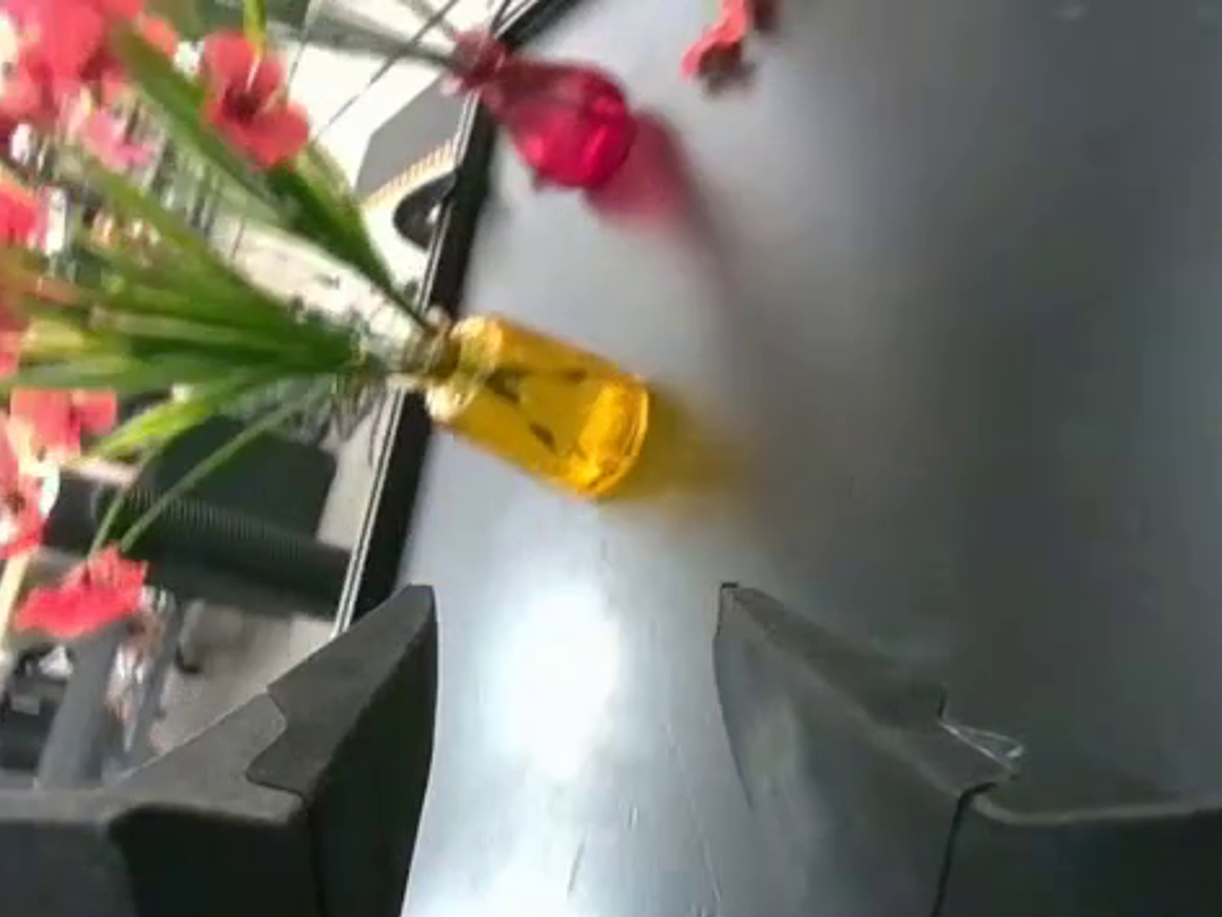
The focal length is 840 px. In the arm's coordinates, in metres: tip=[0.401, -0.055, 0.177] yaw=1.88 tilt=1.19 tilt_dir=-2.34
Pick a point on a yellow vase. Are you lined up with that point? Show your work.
Yellow vase: pixel (537, 400)
Where the gripper would land if it went straight down: (1102, 821)
Offset right in the image ≈ -0.133 m
Offset up in the image ≈ 0.186 m
Image right, in the arm's axes = (cos(yaw), sin(yaw)) = (cos(1.88), sin(1.88)) = (-0.304, 0.953)
Image up, in the arm's axes = (-sin(yaw), cos(yaw)) = (-0.953, -0.304)
Move = offset right · image right + offset up · image up = -0.133 · (-0.304, 0.953) + 0.186 · (-0.953, -0.304) = (-0.137, -0.183) m
Goal = tip + move = (0.401, -0.055) + (-0.137, -0.183) = (0.264, -0.238) m
Length of the move = √((-0.137)² + (-0.183)²) = 0.229 m
Lined up (within 0.02 m)? 0.229 ≥ 0.02, so no
